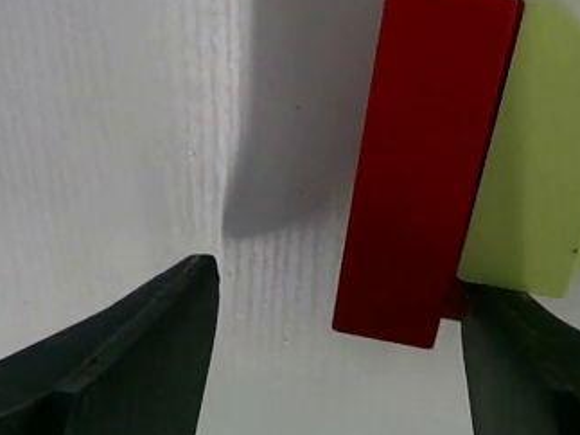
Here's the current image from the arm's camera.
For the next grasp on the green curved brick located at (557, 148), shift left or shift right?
right
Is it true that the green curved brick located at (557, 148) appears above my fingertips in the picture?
yes
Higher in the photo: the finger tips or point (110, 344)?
the finger tips
